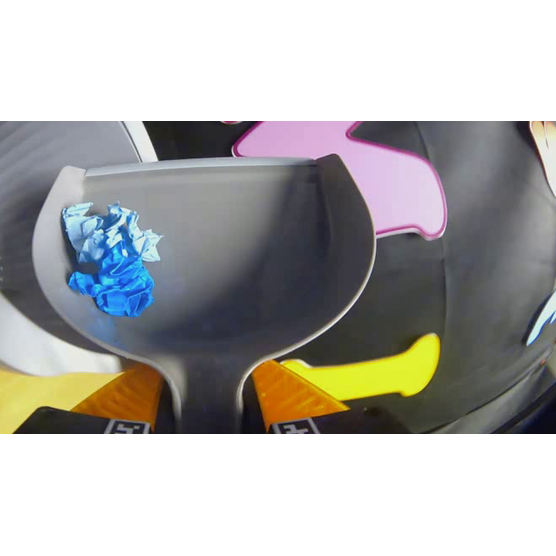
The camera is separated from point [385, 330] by 40 centimeters.
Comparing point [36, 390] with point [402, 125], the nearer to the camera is point [36, 390].
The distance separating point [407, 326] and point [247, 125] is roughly 42 centimeters.
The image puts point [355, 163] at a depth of 32 centimeters.
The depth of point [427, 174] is 33 centimeters.
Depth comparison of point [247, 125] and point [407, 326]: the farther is point [407, 326].
